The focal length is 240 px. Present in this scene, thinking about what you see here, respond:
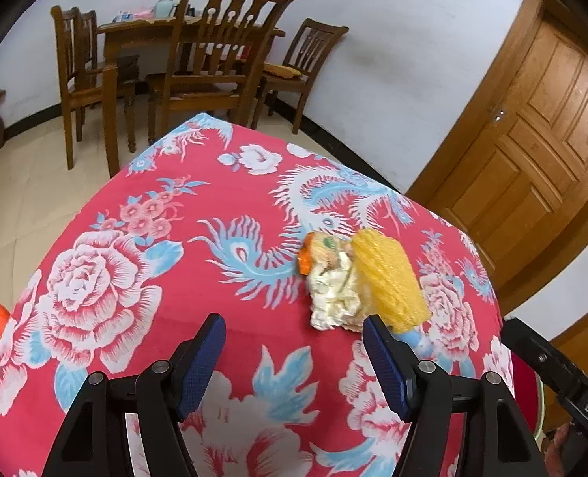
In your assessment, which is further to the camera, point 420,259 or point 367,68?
point 367,68

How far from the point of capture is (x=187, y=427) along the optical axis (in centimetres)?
10.2

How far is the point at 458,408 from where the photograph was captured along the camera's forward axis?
0.052m

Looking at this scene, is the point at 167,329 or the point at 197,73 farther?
the point at 197,73

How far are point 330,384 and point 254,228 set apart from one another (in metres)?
0.149

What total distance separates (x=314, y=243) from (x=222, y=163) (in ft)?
0.511

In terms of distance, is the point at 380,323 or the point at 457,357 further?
the point at 457,357

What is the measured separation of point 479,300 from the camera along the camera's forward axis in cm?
28.0

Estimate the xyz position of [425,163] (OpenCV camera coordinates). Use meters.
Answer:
(0.753, -0.442, 1.214)

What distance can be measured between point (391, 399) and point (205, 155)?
30.0cm

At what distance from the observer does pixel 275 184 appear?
0.281 meters

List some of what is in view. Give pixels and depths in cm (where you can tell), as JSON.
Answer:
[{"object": "yellow foam net", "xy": [389, 280]}, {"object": "orange wrapper", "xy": [308, 254], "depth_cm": 20.1}, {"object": "red flowered tablecloth", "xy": [152, 300], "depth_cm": 14.8}, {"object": "table", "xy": [141, 29]}]

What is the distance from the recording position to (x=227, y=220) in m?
0.220

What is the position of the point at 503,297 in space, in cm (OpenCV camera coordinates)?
(126.0, 33.1, 102.8)

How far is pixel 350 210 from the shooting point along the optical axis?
298 mm

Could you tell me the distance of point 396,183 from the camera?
4.603 feet

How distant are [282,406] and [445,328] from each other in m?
0.198

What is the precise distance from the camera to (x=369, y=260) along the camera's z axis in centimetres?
15.7
